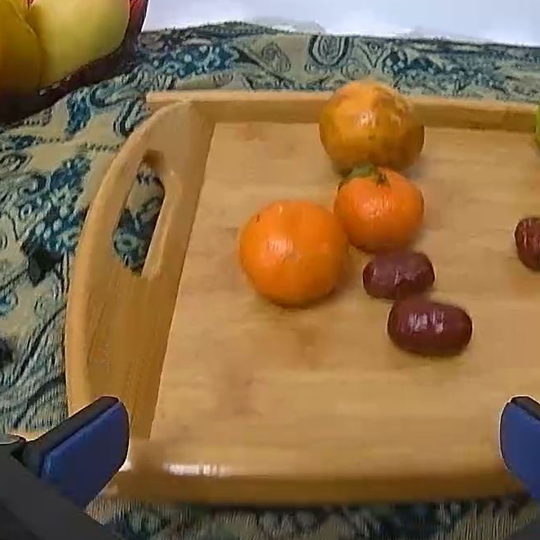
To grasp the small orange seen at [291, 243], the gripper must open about 0.041 m.
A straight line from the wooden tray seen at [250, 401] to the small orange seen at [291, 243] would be 0.060 m long.
